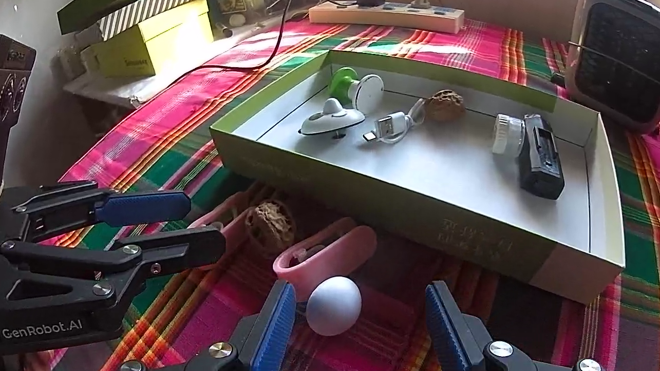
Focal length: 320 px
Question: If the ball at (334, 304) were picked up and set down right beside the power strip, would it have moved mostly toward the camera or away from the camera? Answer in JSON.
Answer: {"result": "away from the camera"}

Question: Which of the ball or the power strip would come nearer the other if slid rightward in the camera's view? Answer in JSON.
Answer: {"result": "the ball"}

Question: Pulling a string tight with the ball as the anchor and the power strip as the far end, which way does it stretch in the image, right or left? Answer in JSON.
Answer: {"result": "right"}

